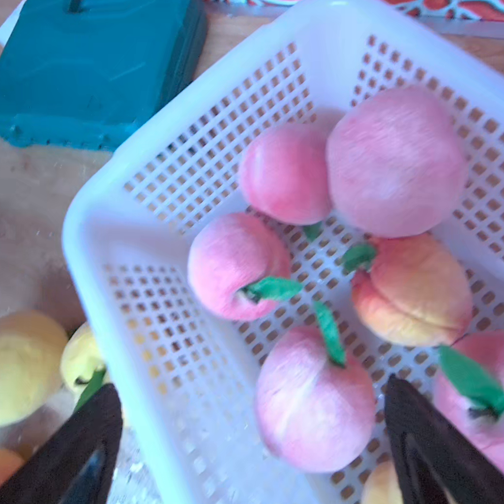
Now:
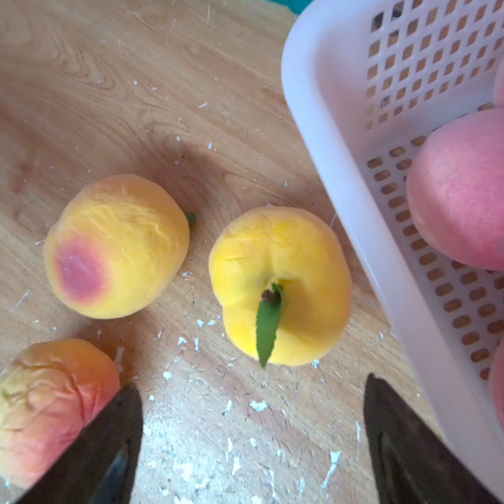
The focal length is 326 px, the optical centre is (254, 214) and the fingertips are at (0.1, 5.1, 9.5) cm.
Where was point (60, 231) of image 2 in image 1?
out of view
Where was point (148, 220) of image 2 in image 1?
[18, 344]
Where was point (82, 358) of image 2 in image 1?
out of view
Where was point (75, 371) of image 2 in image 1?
out of view
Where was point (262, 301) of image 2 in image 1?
[88, 382]
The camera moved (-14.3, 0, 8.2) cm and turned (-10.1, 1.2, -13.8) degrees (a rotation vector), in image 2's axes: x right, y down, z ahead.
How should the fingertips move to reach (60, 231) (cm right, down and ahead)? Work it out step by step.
Same point in image 1: out of view, so can't triangulate
Estimated depth ≈ 17.2 cm
Right of the camera = (x - centre x) × depth / focal length = (60 - 254) × 17.2 / 326 = -10.2 cm
Down from the camera = (y - centre y) × depth / focal length = (231 - 214) × 17.2 / 326 = 0.9 cm
Offset = (right, down, depth) - fingertips = (-10.2, 0.9, 17.2) - (0.1, 5.1, 9.5) = (-10.3, -4.2, 7.7) cm
Between the fingers? no
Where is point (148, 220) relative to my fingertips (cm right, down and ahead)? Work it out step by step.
Same point in image 1: (18, 344)
Lens distortion: small
Corrected for the turn = (18, 344) rotated by (10.1, -1.2, 13.8) degrees = (0, 225)
Parallax in x = 0 - 148 = -148 px
Pixels from centre = 0 - 254 = -254 px
Depth = (focal length × move right - pixels from centre × move ahead) / parallax = (326 × (-14.3) - (-254) × 8.2) / (-148) = (-4661.8 - (-2082.8)) / (-148) = -2579 / (-148) = 17.4 cm
Right of the camera = (x - centre x) × depth / focal length = (148 - 254) × 17.4 / 326 = -5.7 cm
Down from the camera = (y - centre y) × depth / focal length = (220 - 214) × 17.4 / 326 = 0.3 cm
Offset = (right, down, depth) - fingertips = (-5.7, 0.3, 17.4) - (0.1, 5.1, 9.5) = (-5.8, -4.8, 7.9) cm
Between the fingers? no
